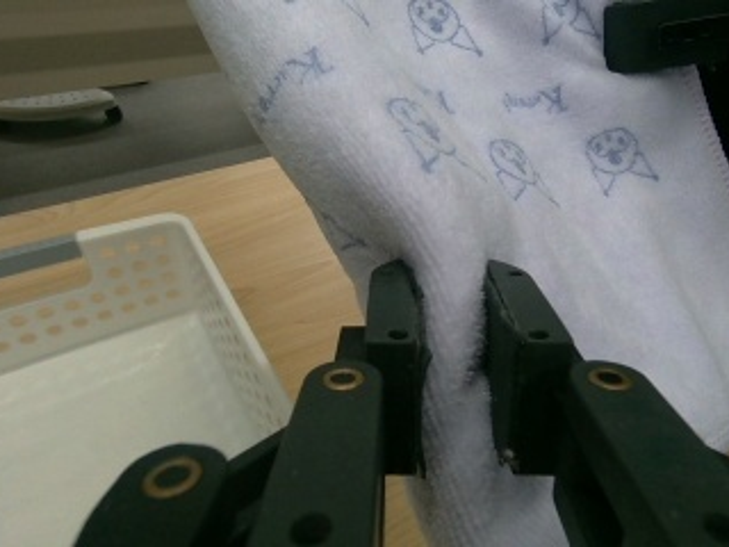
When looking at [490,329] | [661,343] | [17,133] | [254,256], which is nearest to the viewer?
[490,329]

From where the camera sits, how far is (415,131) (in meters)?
0.102

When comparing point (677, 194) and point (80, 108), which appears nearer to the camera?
point (677, 194)

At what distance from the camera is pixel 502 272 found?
0.322 ft

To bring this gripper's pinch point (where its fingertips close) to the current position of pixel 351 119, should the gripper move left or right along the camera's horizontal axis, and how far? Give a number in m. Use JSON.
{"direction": "left", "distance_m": 0.019}

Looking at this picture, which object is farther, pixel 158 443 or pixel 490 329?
pixel 158 443

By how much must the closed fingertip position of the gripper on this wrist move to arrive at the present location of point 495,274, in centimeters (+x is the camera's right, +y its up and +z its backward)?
(0.9, 0.7, 1.6)

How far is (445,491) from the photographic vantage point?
0.090m

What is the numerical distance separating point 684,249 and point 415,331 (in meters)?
0.151

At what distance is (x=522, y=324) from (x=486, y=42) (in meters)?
0.131

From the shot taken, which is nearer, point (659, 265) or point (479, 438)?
point (479, 438)

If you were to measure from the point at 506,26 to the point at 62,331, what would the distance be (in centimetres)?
32.6

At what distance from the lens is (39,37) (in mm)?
1167

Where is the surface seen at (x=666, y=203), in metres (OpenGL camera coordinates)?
(0.115, 0.027, -0.181)

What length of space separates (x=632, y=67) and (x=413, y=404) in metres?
0.164

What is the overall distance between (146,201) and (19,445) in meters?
0.251

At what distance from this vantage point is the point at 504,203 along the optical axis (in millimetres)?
137

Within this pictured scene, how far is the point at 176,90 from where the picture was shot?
6.467 ft

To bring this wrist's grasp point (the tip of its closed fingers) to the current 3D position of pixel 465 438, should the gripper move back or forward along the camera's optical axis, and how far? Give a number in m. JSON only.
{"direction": "back", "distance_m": 0.021}

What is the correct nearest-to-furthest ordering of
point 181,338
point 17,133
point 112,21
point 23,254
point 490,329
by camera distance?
point 490,329, point 23,254, point 181,338, point 112,21, point 17,133

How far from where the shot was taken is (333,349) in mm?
365

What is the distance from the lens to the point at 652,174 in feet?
0.595

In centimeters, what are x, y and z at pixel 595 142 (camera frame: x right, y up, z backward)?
(8.5, 4.8, -17.7)

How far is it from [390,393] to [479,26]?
14.4 cm

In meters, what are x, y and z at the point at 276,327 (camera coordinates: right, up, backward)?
(-0.065, -0.040, -0.378)

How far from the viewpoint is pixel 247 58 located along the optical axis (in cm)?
10.7

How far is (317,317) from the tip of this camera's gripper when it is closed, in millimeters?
280
